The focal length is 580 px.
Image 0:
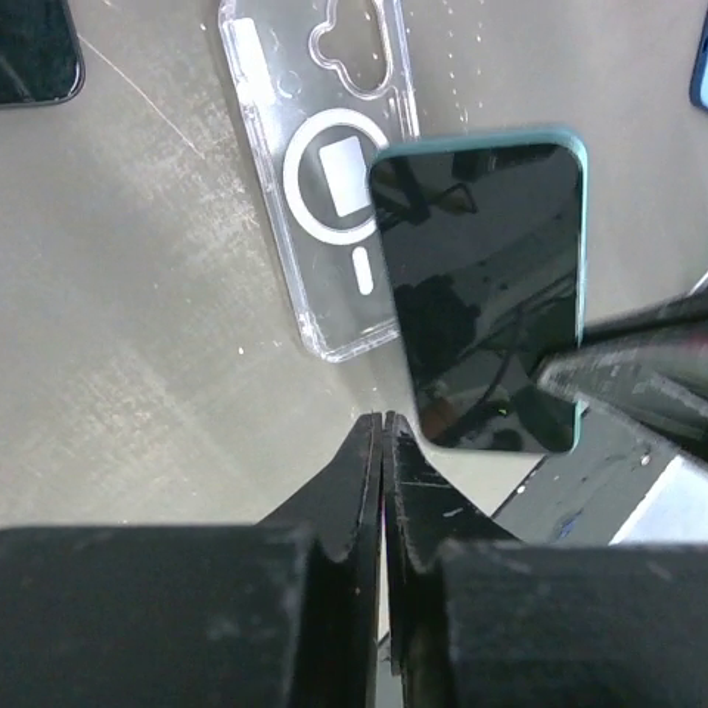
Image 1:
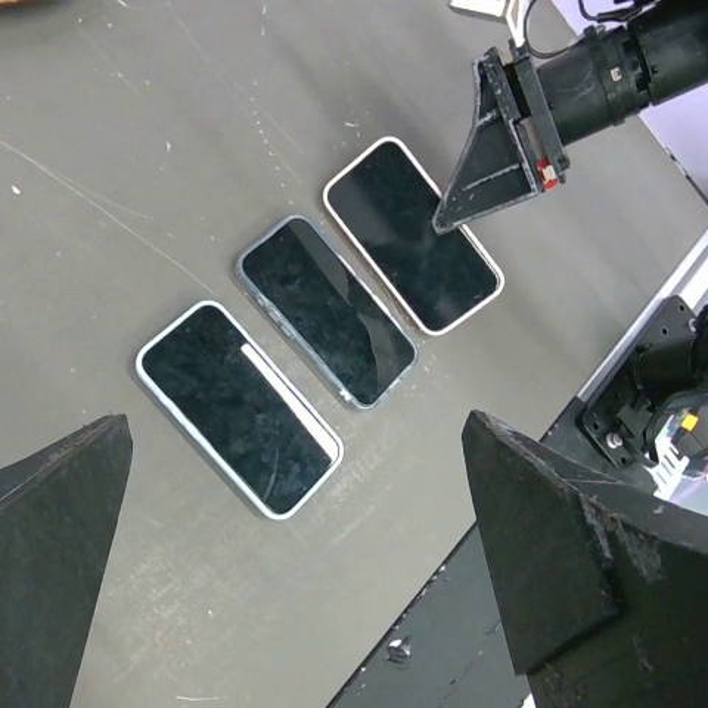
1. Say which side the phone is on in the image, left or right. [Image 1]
left
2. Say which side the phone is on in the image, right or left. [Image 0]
right
